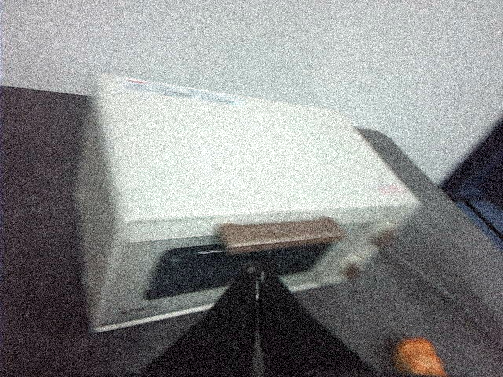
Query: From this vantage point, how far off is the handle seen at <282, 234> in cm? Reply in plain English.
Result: It's roughly 32.7 centimeters from the lens.
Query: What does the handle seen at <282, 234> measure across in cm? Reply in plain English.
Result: It's about 2.5 centimeters across.
